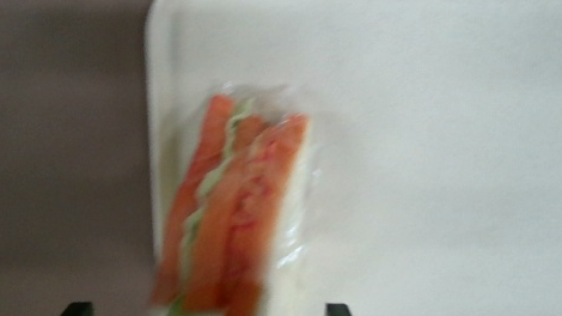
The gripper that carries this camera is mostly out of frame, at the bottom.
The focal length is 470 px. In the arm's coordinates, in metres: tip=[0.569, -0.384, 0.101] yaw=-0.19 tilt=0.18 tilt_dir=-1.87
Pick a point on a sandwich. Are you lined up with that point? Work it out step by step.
Sandwich: at (236, 219)
Where the gripper would land: (212, 315)
Offset right in the picture ≈ 0.008 m
Offset up in the picture ≈ 0.025 m
Picture right, in the arm's axes = (cos(yaw), sin(yaw)) = (cos(-0.19), sin(-0.19)) = (0.982, -0.189)
Picture up, in the arm's axes = (-sin(yaw), cos(yaw)) = (0.189, 0.982)
Move = offset right × picture right + offset up × picture up = 0.008 × (0.982, -0.189) + 0.025 × (0.189, 0.982) = (0.013, 0.023) m
Target = tip + move = (0.569, -0.384) + (0.013, 0.023) = (0.582, -0.361) m
Length of the move = √(0.013² + 0.023²) = 0.026 m
Lined up (within 0.02 m)? 0.026 ≥ 0.02, so no
